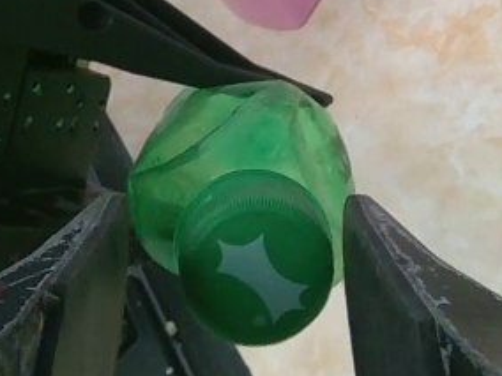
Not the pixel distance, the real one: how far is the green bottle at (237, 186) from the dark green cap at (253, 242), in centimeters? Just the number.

1.2

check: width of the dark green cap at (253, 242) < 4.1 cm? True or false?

True.

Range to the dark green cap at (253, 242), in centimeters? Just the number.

14.1

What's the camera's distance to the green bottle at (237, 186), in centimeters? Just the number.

14.6

